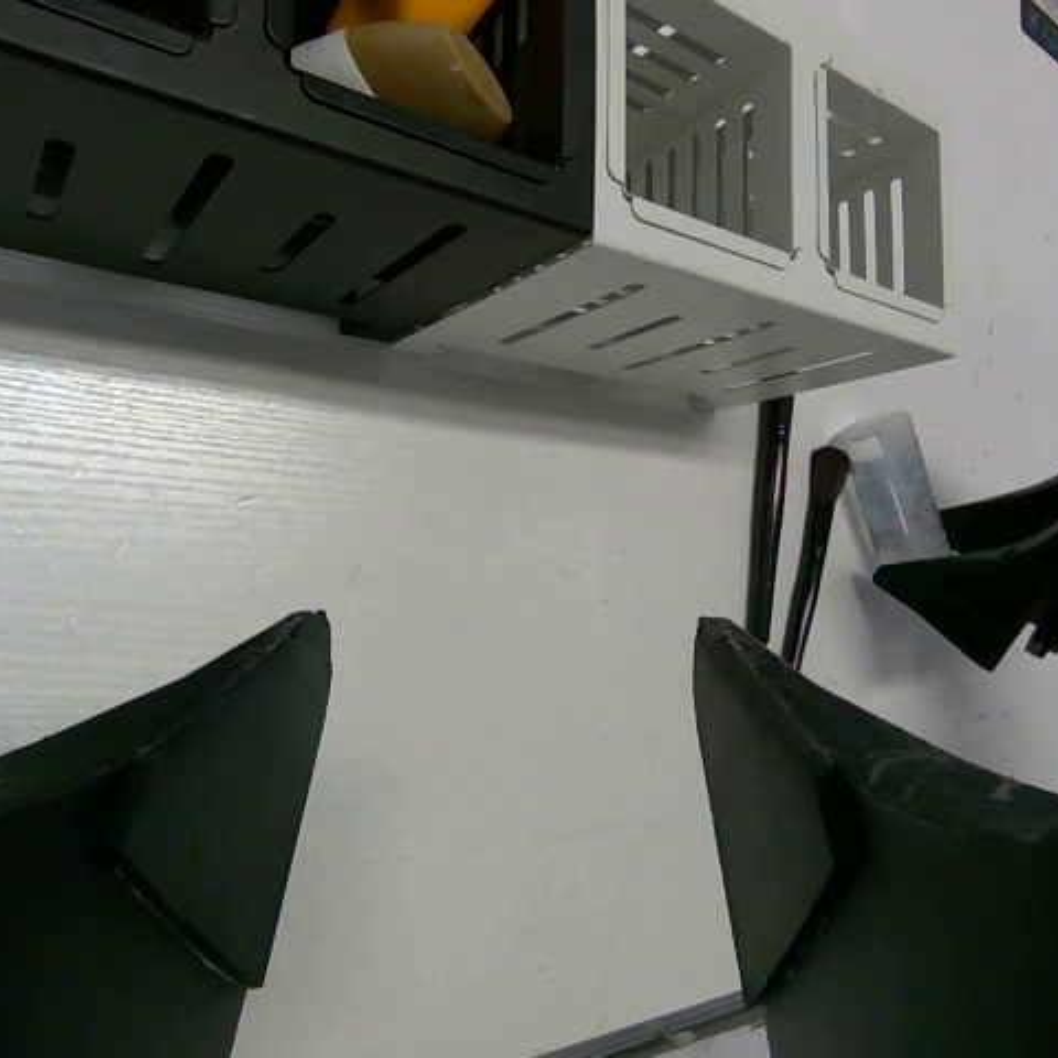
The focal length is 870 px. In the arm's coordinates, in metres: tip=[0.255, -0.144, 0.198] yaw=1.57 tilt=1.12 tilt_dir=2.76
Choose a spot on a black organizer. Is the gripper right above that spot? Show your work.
Black organizer: at (142, 137)
Spot straight below the gripper: (196, 630)
Offset right in the picture ≈ -0.049 m
Offset up in the picture ≈ 0.108 m
Picture right, in the arm's axes = (cos(yaw), sin(yaw)) = (cos(1.57), sin(1.57)) = (0.001, 1.000)
Picture up, in the arm's axes = (-sin(yaw), cos(yaw)) = (-1.000, 0.001)
Move = offset right × picture right + offset up × picture up = -0.049 × (0.001, 1.000) + 0.108 × (-1.000, 0.001) = (-0.108, -0.049) m
New position = tip + move = (0.255, -0.144) + (-0.108, -0.049) = (0.147, -0.193) m
Distance to move = √((-0.108)² + (-0.049)²) = 0.119 m
Lined up (within 0.02 m)? 0.119 ≥ 0.02, so no
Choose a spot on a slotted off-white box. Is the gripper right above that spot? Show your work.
Slotted off-white box: at (763, 258)
Spot straight below the gripper: (196, 630)
Offset right in the picture ≈ 0.130 m
Offset up in the picture ≈ 0.118 m
Picture right, in the arm's axes = (cos(yaw), sin(yaw)) = (cos(1.57), sin(1.57)) = (0.001, 1.000)
Picture up, in the arm's axes = (-sin(yaw), cos(yaw)) = (-1.000, 0.001)
Move = offset right × picture right + offset up × picture up = 0.130 × (0.001, 1.000) + 0.118 × (-1.000, 0.001) = (-0.118, 0.130) m
New position = tip + move = (0.255, -0.144) + (-0.118, 0.130) = (0.137, -0.014) m
Distance to move = √((-0.118)² + 0.130²) = 0.176 m
Lined up (within 0.02 m)? 0.176 ≥ 0.02, so no
